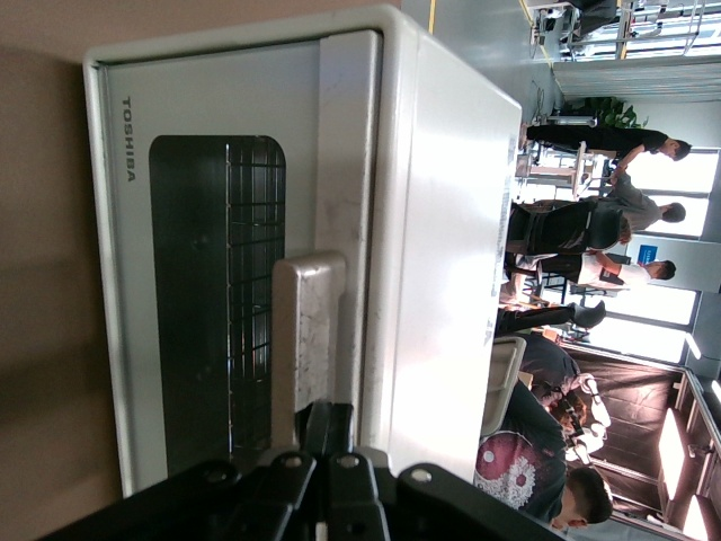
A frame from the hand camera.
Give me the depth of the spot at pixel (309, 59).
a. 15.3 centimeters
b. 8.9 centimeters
a
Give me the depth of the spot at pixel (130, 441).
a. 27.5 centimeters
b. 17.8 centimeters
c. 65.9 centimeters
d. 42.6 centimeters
a
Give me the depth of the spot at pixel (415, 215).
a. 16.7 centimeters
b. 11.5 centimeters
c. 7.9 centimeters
a
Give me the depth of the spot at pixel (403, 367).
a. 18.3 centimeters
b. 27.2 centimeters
a
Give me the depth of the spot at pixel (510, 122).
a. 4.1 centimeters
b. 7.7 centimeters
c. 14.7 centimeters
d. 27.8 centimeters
d
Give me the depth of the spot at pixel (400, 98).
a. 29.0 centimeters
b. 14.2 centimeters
b
